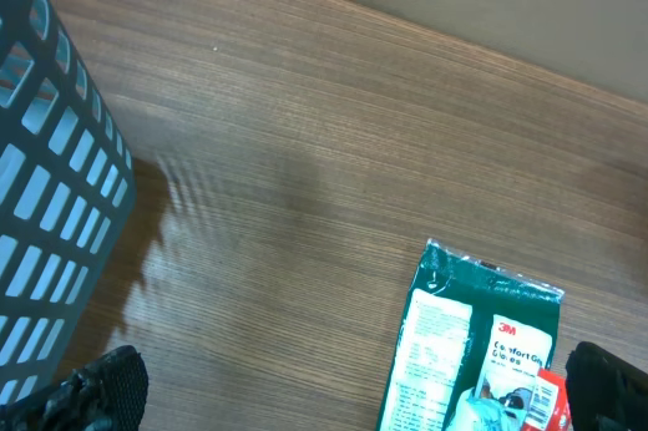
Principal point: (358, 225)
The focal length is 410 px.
Operator: Write the position of the white barcode label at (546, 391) relative to the camera as x, y, z, in centimetres, using the axes x right, y down, z forward.
Robot: [15.8, 13.9, 33.4]
